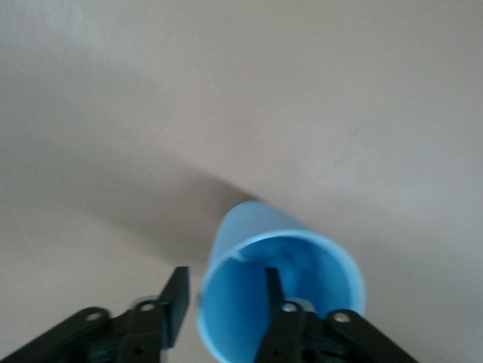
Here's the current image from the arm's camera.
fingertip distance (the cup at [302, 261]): 74 mm.
